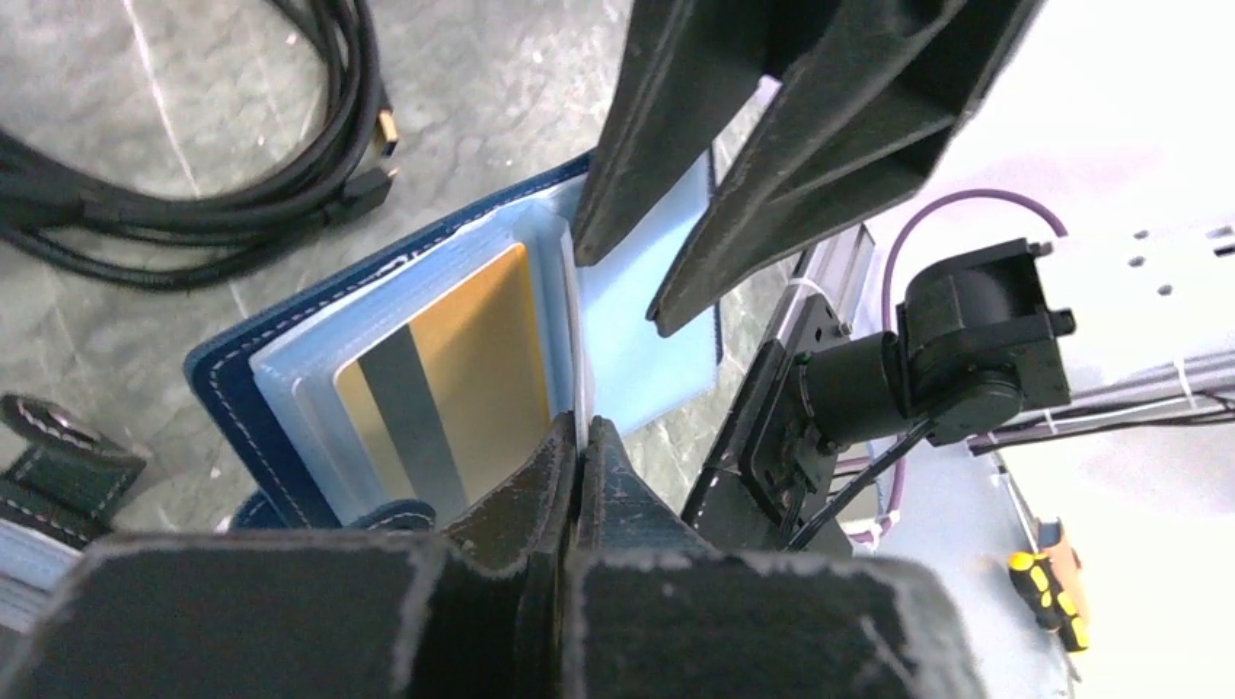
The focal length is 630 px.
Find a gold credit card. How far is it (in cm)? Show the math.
Position in the image: (443, 393)
Edge pixels: (372, 460), (539, 341)
Span in pixels = sqrt((539 - 372)**2 + (460 - 341)**2) = 205 px
Actual span ~ 4.7 cm
Depth = focal length * actual span / span in pixels = 630 * 4.7 / 205 = 14.4 cm
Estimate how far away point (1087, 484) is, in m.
0.860
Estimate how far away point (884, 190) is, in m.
0.156
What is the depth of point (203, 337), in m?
0.175
